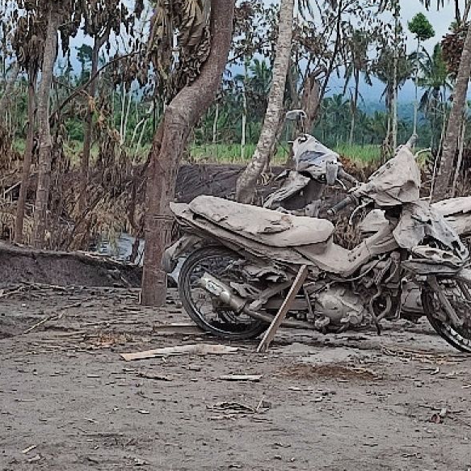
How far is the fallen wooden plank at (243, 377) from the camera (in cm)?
663.7
